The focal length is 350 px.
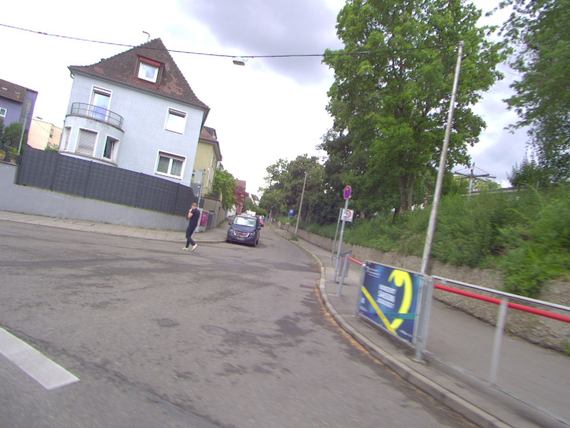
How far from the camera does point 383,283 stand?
610 centimetres

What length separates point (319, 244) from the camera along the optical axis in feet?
130

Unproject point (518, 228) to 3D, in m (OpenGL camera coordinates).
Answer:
(6.20, -0.38, -9.37)

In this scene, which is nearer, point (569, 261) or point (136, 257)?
point (569, 261)

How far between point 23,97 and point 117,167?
35088 millimetres

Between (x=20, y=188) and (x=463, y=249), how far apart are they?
18467 millimetres

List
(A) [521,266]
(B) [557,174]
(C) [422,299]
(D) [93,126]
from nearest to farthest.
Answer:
1. (C) [422,299]
2. (A) [521,266]
3. (B) [557,174]
4. (D) [93,126]

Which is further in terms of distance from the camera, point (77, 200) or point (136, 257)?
point (77, 200)

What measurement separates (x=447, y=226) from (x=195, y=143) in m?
17.0

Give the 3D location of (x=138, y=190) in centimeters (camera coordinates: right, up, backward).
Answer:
(-779, 120, -1872)

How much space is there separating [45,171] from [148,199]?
4.88 metres

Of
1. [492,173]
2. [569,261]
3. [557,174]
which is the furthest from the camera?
[492,173]

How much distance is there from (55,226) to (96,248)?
5.92 m

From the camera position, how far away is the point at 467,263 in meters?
9.90

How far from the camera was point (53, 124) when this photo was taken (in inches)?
2851

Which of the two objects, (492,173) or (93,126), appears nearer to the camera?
(93,126)

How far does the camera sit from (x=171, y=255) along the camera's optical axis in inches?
447

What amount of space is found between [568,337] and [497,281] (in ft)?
7.95

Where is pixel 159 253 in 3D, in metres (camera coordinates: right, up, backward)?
(-4.12, -1.23, -11.45)

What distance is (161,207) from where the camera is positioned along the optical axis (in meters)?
19.6

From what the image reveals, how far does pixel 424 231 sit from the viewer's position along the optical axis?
14884mm

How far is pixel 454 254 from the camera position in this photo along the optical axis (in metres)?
10.9

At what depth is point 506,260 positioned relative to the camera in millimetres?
8438
